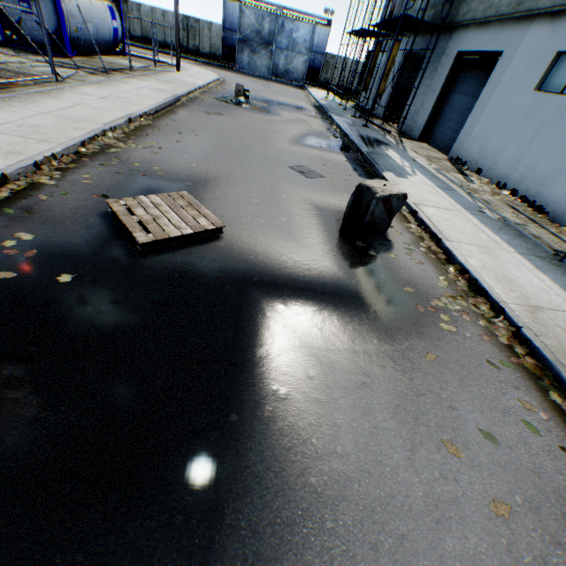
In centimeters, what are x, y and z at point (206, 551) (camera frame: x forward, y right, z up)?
(173, -47, -164)

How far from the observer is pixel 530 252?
6098 mm

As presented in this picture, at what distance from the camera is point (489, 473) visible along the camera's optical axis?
2438mm

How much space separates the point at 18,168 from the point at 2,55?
12.2 metres

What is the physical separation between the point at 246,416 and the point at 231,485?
0.49m

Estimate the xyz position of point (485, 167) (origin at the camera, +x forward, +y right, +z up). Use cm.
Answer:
(1091, 779, 445)

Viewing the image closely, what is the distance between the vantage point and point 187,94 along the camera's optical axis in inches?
521

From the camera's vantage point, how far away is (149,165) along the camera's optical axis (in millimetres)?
6152

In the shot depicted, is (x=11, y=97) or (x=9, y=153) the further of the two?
(x=11, y=97)

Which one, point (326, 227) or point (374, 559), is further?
point (326, 227)

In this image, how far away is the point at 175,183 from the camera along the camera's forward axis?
5715mm

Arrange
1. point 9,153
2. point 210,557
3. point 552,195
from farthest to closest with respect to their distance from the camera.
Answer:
point 552,195, point 9,153, point 210,557

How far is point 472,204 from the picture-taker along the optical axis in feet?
26.6

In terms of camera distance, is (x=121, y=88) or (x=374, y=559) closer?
(x=374, y=559)

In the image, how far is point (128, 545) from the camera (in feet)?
5.52

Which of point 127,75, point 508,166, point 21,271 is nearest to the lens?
point 21,271

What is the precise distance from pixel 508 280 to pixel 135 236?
19.6ft

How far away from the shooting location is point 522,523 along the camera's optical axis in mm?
2189

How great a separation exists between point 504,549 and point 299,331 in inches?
91.2

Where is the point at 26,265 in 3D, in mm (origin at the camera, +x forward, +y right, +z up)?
(3221, -2924, 196)

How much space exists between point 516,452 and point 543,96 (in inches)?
455

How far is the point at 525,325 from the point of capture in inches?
154

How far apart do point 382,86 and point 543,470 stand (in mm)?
17555
